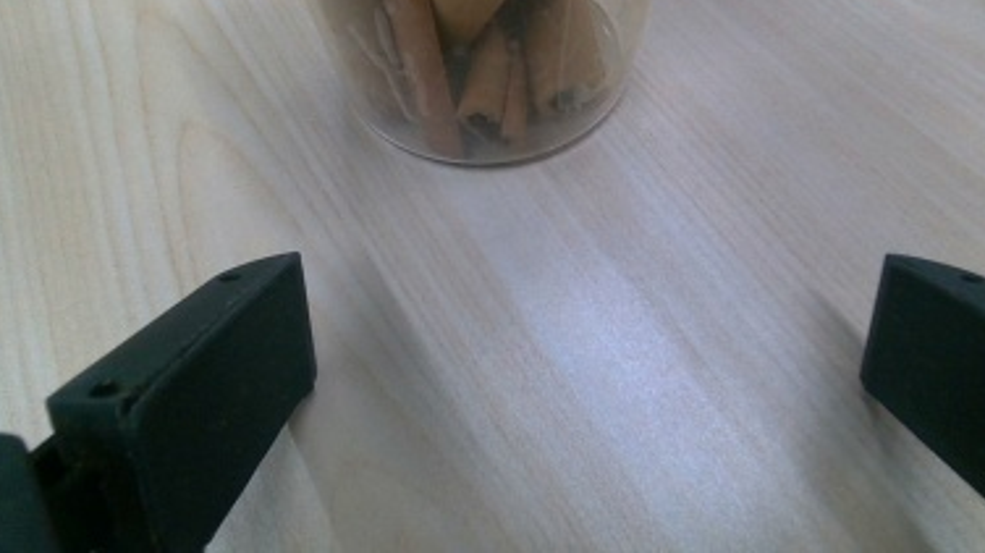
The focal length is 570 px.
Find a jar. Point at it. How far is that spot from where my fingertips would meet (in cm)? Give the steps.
Where the fingertips would meet: pixel (581, 271), depth ≈ 11.2 cm
Jar: pixel (485, 14), depth ≈ 9.0 cm
Ahead = object depth - fingertip depth = 9.0 - 11.2 = -2.2 cm
Right of the fingertips ≈ -1.7 cm
Down from the fingertips ≈ -4.2 cm
Distance = √(ahead² + right² + down²) = √((-2.2)² + (-1.7)² + (-4.2)²) = 5.0 cm
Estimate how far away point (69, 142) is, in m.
0.119
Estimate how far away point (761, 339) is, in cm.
9.9
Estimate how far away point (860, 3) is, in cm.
13.7
